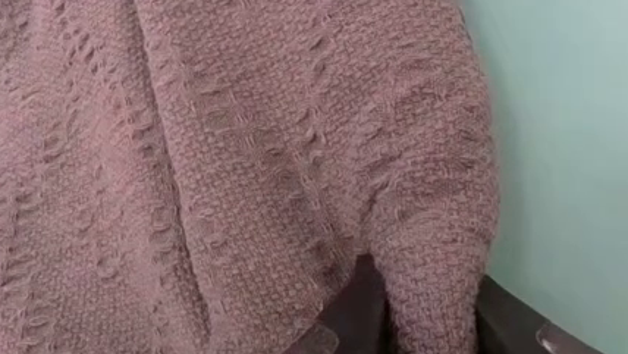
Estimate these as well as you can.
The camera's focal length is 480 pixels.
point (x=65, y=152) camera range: 15.0 cm.
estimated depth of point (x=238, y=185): 11.9 cm.
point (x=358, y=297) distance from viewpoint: 8.4 cm.
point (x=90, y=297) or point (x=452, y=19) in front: Point (x=452, y=19).
